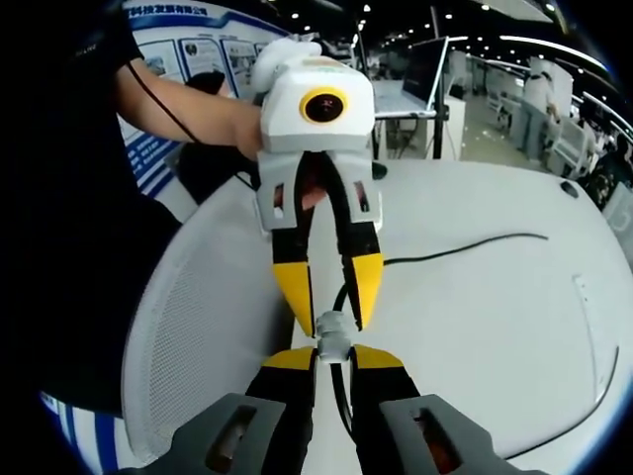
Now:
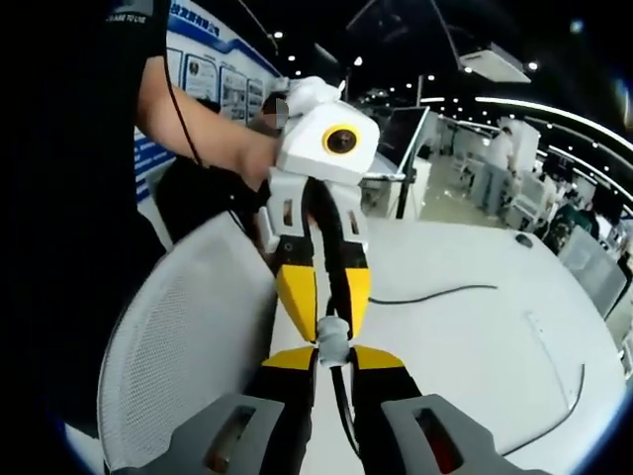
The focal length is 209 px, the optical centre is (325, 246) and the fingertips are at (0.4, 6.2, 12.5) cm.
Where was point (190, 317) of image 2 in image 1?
[208, 296]
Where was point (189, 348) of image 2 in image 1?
[209, 330]
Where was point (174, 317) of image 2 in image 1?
[192, 297]
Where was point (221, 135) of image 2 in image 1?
[214, 113]
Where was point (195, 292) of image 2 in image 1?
[211, 270]
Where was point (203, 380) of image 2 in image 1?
[224, 363]
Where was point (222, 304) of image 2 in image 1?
[241, 278]
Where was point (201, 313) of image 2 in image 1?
[219, 290]
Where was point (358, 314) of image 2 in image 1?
[366, 305]
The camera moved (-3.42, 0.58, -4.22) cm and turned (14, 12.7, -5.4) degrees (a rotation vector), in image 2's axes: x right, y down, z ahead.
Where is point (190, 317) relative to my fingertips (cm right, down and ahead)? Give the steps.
Match in image 1: (208, 296)
Lens distortion: too large to triangulate
Depth ≈ 23.4 cm
Right of the camera ≈ -18.8 cm
Down from the camera ≈ 9.8 cm
From the fingertips = (right, down, depth) - fingertips = (-18.8, 9.8, 23.4) - (0.4, 6.2, 12.5) = (-19.2, 3.6, 10.9) cm
Between the fingers? no
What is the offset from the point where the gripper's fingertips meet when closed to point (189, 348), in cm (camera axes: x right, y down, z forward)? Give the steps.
Match in image 1: (209, 330)
Lens distortion: too large to triangulate
Depth ≈ 20.9 cm
Right of the camera ≈ -18.1 cm
Down from the camera ≈ 13.6 cm
From the fingertips = (right, down, depth) - fingertips = (-18.1, 13.6, 20.9) - (0.4, 6.2, 12.5) = (-18.5, 7.4, 8.4) cm
Between the fingers? no
